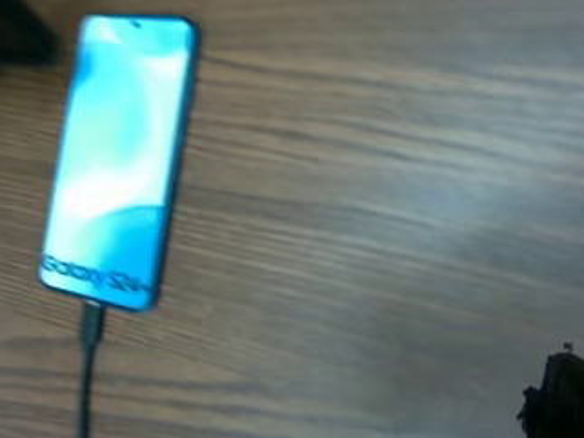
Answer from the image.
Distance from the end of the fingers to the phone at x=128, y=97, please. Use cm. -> 24.9 cm.
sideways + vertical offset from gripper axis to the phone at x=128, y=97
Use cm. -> Left by 7.1 cm and down by 2.9 cm.
